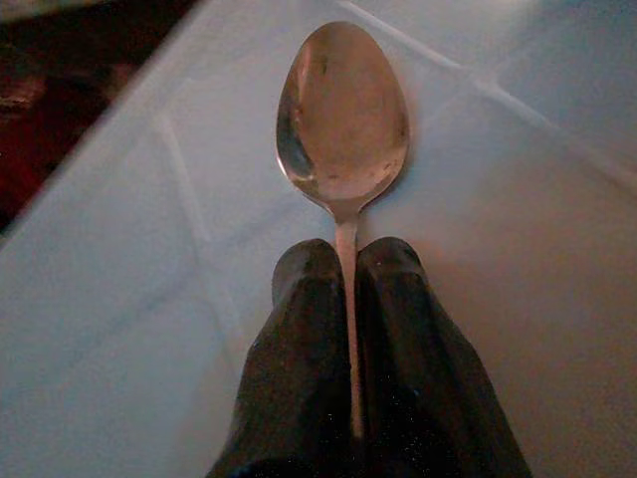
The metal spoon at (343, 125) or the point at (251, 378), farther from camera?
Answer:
the metal spoon at (343, 125)
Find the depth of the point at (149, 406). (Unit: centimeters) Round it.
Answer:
10 cm
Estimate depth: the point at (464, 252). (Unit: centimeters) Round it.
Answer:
11 cm
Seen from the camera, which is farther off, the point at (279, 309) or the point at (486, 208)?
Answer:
the point at (486, 208)
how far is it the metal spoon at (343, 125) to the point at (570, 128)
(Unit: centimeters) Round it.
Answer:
7 cm
